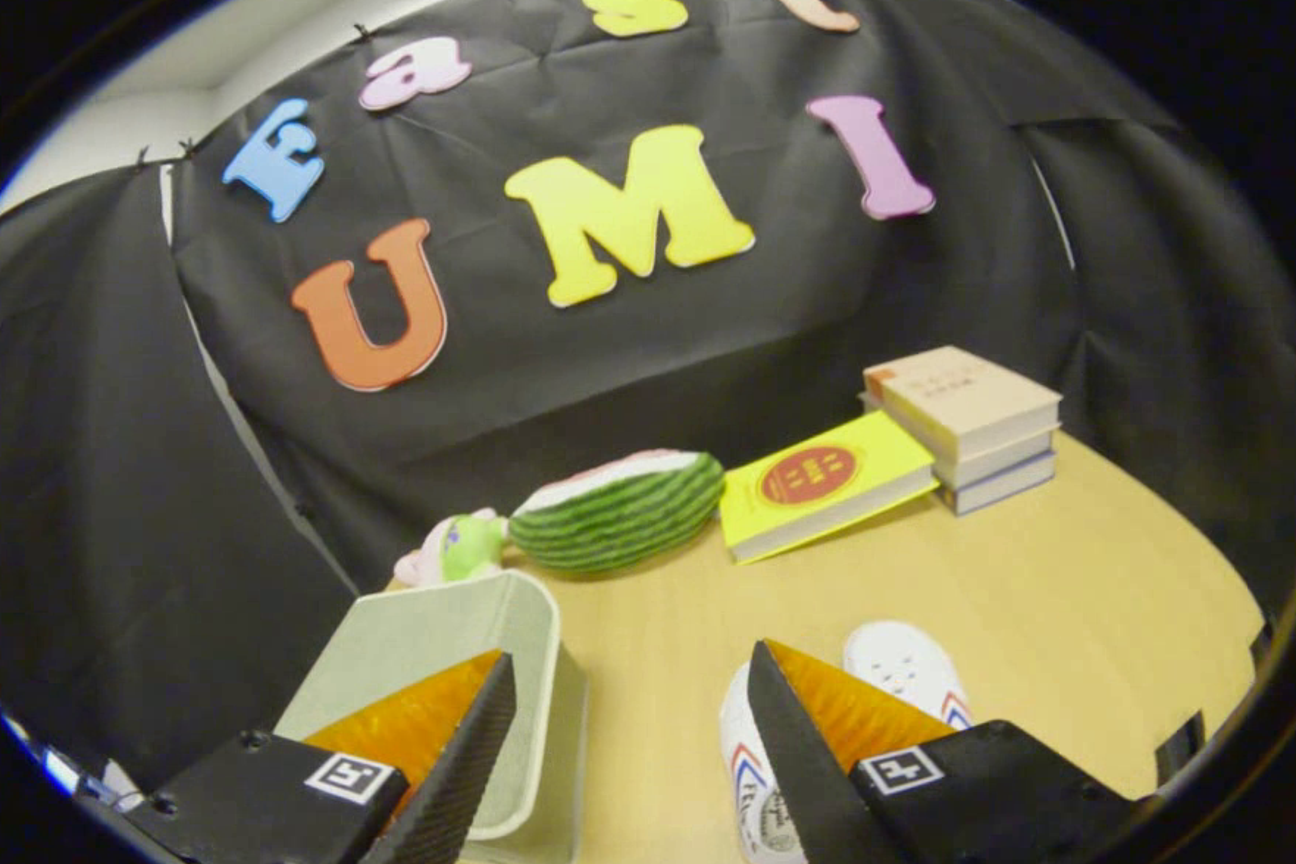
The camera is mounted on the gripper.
The object referred to as the watermelon toy is roughly 0.292 m long.
A string stretched from the watermelon toy at (620, 509) to the yellow book at (826, 482) would measure 0.260 m.
